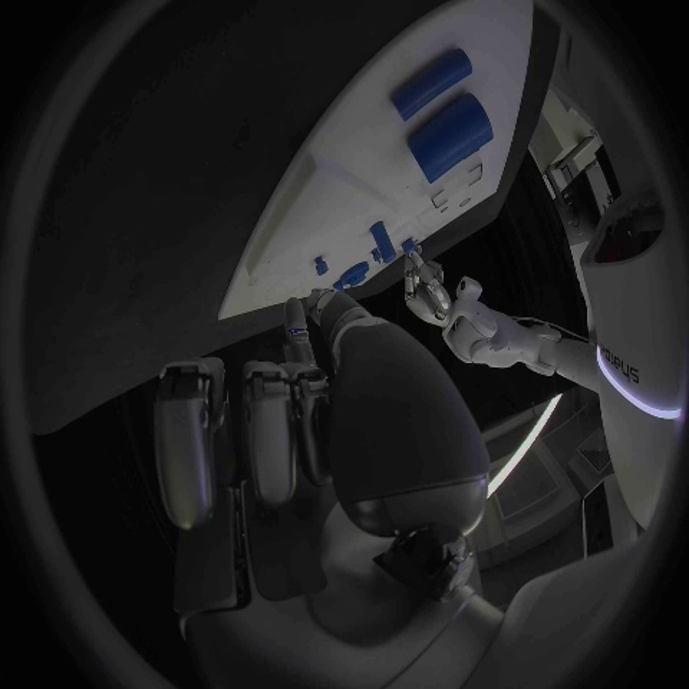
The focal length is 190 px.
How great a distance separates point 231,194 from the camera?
103 mm

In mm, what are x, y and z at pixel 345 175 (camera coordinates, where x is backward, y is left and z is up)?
(-121, -4, 99)

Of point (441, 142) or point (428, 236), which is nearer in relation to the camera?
point (441, 142)

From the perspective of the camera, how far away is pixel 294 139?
9.2 centimetres

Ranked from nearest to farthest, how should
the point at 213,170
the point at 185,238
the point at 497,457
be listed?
the point at 213,170 → the point at 185,238 → the point at 497,457

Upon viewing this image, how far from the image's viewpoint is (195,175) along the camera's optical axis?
7.5 cm

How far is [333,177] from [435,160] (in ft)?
0.25

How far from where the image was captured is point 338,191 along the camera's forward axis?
0.410 ft

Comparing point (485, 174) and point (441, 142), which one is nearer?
point (441, 142)

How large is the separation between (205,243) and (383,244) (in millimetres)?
175

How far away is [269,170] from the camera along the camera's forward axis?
0.10 meters

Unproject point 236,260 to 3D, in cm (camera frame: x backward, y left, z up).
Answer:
(-16.8, 10.3, 6.6)

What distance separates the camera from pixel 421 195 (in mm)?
204

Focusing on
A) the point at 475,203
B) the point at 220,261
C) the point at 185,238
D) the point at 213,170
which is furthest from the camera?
the point at 475,203

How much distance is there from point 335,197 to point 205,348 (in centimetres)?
33.0

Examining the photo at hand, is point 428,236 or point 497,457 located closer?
point 428,236

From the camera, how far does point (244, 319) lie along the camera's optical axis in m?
0.31

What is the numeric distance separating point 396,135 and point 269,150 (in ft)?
0.30

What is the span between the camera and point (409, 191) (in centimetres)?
18.8

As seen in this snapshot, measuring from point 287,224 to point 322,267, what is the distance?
0.257 ft

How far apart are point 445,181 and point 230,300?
0.27 meters

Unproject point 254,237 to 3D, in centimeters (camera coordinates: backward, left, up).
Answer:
(-14.4, 7.2, 7.2)

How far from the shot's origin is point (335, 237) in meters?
0.19
